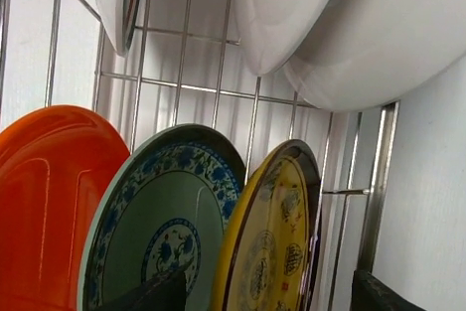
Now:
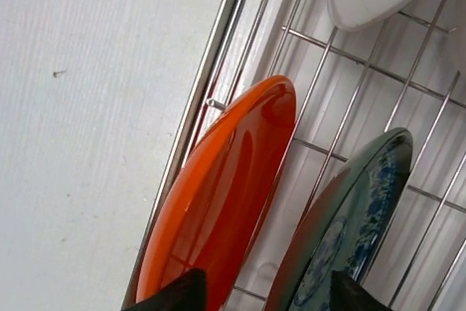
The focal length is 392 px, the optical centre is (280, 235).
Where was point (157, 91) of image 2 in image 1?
hidden
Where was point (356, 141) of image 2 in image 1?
hidden
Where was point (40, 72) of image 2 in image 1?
out of view
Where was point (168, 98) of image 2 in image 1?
hidden
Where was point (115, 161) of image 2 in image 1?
out of view
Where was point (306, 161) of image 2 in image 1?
hidden
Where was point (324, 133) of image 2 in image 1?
hidden
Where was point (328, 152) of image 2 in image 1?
hidden
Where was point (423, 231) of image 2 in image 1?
hidden
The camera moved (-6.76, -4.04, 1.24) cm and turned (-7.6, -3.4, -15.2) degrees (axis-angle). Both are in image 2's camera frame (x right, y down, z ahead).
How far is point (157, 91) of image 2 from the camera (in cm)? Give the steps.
Match in image 1: hidden, so can't triangulate
Depth by eye ~ 28.1 cm
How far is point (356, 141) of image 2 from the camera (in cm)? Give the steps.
Match in image 1: hidden, so can't triangulate
Depth by eye ~ 27.5 cm
